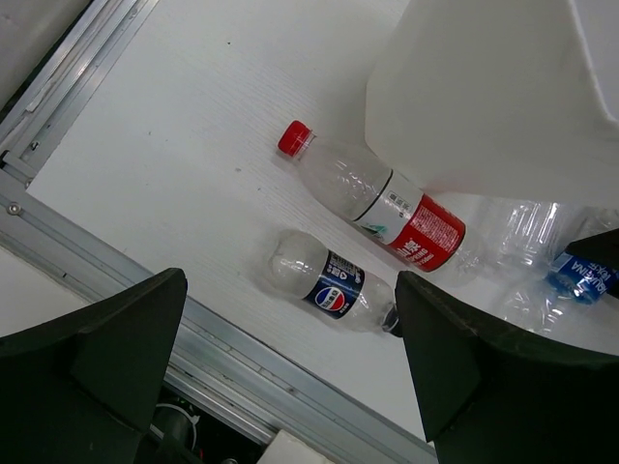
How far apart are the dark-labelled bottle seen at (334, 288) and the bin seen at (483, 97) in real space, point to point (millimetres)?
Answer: 213 millimetres.
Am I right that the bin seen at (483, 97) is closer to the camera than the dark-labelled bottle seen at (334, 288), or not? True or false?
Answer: True.
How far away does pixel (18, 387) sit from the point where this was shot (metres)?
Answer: 0.065 metres.
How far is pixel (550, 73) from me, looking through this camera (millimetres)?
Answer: 124 millimetres.
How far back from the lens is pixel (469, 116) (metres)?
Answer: 0.188 metres.
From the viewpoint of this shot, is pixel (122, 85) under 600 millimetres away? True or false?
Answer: True.
